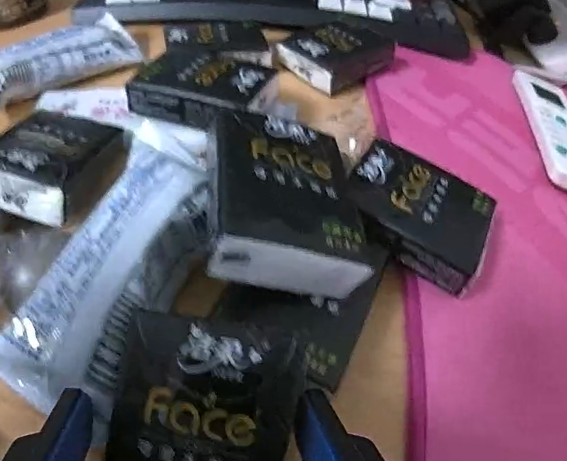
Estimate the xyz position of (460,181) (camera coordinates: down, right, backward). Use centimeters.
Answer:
(-2.2, 7.7, -17.4)

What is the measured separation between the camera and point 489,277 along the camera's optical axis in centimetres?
17.5

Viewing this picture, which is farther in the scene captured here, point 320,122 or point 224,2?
point 224,2

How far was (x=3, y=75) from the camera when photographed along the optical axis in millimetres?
201

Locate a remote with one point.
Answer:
(559, 136)

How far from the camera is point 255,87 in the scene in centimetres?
19.0

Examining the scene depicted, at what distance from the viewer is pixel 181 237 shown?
0.429 ft

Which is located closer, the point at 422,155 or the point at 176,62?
the point at 176,62

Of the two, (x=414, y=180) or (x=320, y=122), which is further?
(x=320, y=122)

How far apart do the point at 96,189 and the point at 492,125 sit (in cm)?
23.7

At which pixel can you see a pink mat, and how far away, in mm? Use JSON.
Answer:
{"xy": [541, 251], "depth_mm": 190}

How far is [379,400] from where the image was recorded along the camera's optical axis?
0.138 meters

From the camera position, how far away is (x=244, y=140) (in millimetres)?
137

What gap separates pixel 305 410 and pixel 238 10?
282 mm

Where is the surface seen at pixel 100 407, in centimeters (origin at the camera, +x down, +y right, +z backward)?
(5.0, -5.1, -10.6)

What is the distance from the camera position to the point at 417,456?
12.5cm

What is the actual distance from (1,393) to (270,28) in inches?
11.58

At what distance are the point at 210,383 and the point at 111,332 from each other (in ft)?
0.116

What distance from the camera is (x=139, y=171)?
0.465ft
